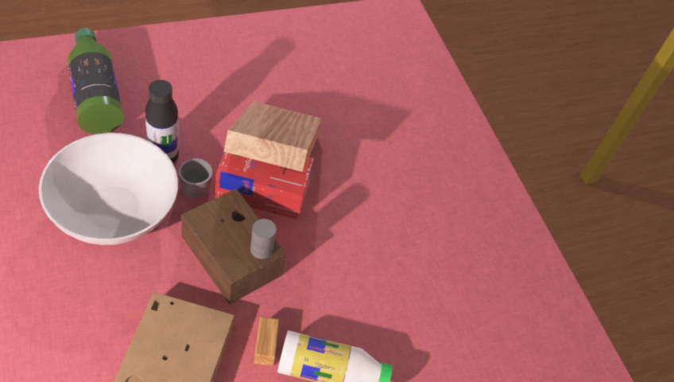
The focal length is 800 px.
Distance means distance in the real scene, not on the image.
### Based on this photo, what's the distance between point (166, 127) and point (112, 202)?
Approximately 12.6 cm

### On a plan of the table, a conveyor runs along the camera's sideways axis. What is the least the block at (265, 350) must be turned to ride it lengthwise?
Approximately 86°

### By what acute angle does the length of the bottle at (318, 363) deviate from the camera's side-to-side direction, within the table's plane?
Approximately 11°

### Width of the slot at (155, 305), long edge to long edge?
Approximately 0.8 cm

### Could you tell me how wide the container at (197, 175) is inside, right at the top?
Approximately 4.0 cm

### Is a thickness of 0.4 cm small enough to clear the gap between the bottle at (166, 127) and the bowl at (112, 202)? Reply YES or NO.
YES

